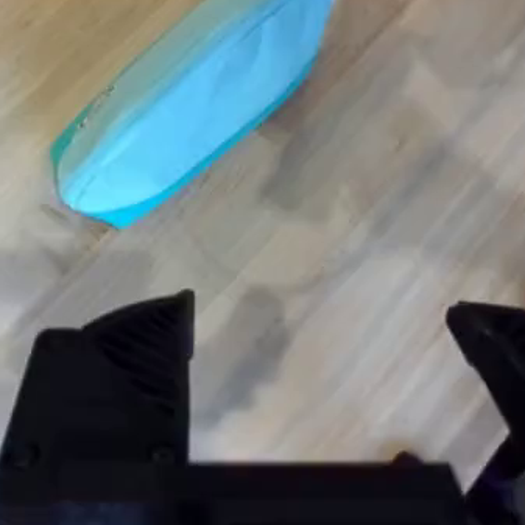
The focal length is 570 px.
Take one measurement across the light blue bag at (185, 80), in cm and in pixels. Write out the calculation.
Real size: about 8.8 cm
Endpoints: (155, 44), (238, 141)
Size in the image = sqrt((238 - 155)^2 + (141 - 44)^2) = 128 px
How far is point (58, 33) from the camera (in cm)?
40.8
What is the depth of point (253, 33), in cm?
35.3
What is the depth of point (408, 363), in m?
0.46
